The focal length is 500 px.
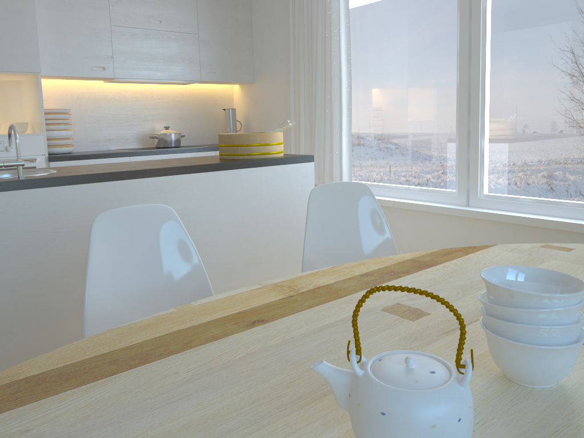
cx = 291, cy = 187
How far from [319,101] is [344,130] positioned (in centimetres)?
35

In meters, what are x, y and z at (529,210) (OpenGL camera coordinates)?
(1.45, -0.14, -3.07)

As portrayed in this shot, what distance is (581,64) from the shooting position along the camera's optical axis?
2799 mm

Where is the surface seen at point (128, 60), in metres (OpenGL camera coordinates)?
(-1.36, 1.05, -4.20)

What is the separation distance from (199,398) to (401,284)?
654 mm

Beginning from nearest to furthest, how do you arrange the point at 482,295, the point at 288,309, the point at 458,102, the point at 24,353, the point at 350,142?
the point at 482,295
the point at 288,309
the point at 24,353
the point at 458,102
the point at 350,142

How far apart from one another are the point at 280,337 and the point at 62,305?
1464 mm

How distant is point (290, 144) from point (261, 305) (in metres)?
3.47

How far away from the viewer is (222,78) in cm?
478

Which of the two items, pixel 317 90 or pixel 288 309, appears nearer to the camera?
pixel 288 309

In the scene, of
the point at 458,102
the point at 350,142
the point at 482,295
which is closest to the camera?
the point at 482,295

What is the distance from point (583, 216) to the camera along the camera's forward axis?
9.32ft

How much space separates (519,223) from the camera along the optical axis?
3016 mm

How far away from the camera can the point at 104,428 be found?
2.27ft

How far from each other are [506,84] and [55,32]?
3.24 meters

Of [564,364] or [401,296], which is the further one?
[401,296]

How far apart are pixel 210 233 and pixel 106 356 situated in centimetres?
160

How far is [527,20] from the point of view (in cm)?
300

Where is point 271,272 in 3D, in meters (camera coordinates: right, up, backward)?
(-0.11, -0.47, -2.78)

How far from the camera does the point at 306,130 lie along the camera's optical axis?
14.3ft

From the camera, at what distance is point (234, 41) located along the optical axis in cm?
483

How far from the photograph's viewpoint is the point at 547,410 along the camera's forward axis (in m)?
0.70

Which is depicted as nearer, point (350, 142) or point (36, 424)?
point (36, 424)
